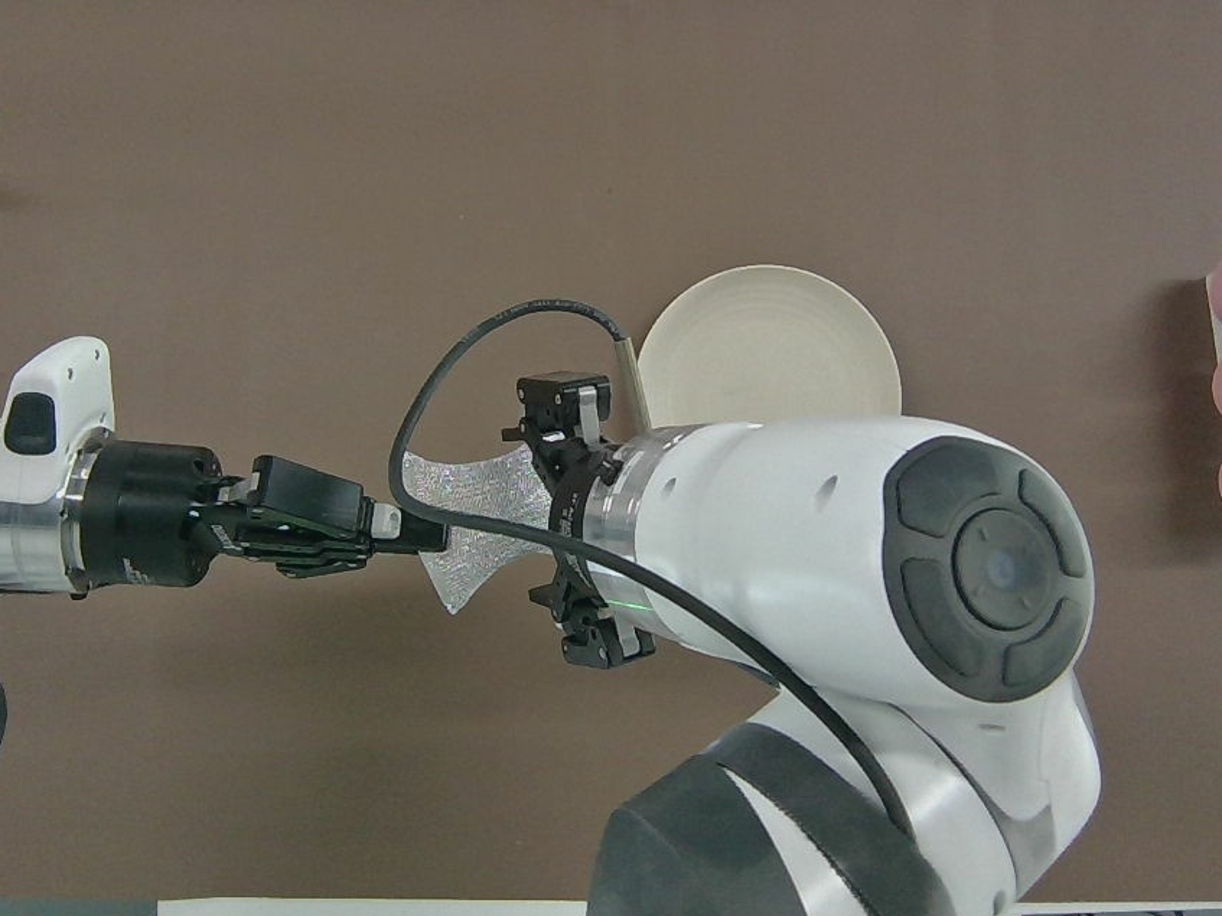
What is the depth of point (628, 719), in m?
0.829
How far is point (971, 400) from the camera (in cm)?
85.3
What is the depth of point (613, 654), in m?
0.478
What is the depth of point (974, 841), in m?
0.291
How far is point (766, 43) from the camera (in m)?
0.891
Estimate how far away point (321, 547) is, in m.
0.513
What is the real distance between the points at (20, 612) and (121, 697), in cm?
11.8
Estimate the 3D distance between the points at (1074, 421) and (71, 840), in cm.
91.0
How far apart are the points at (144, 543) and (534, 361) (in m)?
0.427
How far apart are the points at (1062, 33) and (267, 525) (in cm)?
80.8
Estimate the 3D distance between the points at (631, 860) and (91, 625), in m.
0.700
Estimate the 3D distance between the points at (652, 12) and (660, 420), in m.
0.373
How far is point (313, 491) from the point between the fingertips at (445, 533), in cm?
7.9
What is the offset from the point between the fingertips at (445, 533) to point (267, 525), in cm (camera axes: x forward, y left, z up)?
-3.6, 8.4, 0.8
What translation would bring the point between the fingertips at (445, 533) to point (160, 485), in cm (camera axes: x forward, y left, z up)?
-4.5, 13.5, 3.0
